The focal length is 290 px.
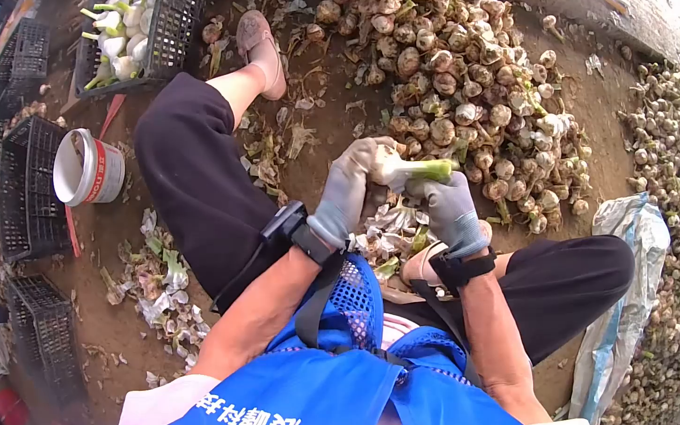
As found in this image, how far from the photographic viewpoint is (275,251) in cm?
34.7

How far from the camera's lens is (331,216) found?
33.2 cm

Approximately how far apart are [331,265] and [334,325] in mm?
86

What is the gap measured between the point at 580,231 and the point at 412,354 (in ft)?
2.380

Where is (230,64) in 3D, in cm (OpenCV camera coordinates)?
(-29.2, -36.8, 63.7)

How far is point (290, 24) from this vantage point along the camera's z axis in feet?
2.022

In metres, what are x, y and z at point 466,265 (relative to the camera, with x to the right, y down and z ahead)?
(0.151, 0.066, 0.324)

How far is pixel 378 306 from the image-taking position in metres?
0.317

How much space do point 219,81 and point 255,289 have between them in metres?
0.332

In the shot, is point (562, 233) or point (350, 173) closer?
point (350, 173)

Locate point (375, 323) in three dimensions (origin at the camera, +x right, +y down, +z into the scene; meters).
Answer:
(0.037, 0.123, 0.304)

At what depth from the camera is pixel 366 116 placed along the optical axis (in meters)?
0.659

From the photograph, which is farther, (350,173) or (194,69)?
(194,69)

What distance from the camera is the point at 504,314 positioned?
29.7cm

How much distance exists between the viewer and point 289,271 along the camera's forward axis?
0.328 meters

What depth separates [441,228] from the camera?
1.115ft

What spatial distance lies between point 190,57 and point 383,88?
52.8 centimetres

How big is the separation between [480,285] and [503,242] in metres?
0.413

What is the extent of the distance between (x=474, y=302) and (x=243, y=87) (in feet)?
1.644

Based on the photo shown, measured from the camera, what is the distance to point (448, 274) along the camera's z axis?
0.356m
